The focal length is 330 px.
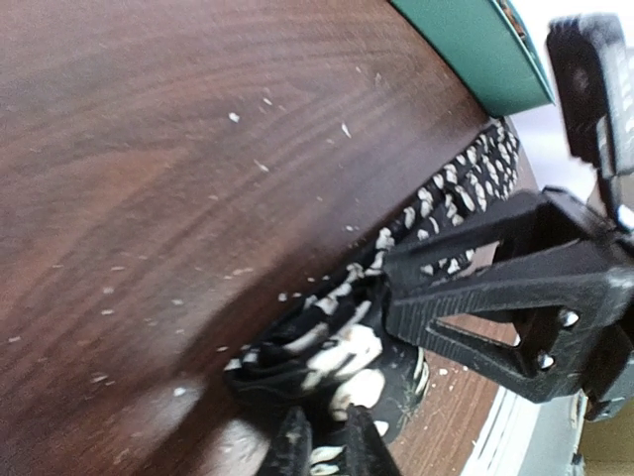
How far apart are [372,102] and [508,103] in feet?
0.726

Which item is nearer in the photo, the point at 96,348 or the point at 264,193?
the point at 96,348

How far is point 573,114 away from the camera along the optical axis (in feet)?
0.303

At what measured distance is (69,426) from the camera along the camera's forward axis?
0.235ft

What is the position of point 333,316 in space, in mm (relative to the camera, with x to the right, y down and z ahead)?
(2, 24, 115)

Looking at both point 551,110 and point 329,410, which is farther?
point 551,110

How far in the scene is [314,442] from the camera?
7.1 centimetres

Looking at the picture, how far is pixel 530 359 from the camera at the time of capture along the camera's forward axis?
108 mm

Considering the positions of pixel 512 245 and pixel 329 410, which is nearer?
pixel 329 410

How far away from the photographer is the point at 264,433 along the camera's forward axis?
0.376ft

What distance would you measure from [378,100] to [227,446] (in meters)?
0.206

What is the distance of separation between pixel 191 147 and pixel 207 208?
2.5 centimetres

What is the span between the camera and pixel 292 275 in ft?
0.449

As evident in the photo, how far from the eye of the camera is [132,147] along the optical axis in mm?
101

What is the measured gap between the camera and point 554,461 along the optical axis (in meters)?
0.371

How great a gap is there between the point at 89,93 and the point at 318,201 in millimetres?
108

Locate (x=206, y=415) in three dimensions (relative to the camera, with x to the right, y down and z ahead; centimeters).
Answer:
(-4.2, 5.9, 10.2)

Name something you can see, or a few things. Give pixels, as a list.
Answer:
- tie [326,348]
